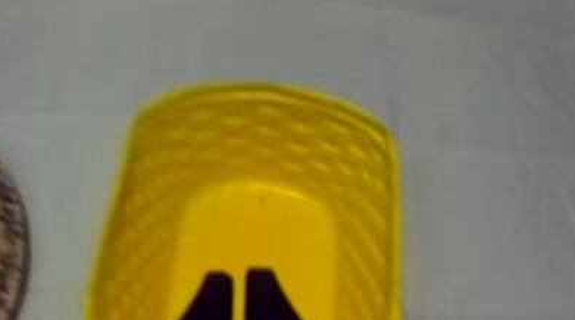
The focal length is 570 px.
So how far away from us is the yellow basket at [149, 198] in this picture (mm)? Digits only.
397
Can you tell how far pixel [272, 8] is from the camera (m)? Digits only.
0.619
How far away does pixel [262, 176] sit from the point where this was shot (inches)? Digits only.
18.5
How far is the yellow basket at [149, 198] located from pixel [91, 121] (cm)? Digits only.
15.3
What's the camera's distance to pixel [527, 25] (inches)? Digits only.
25.4
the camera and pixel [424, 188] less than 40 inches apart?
Yes.
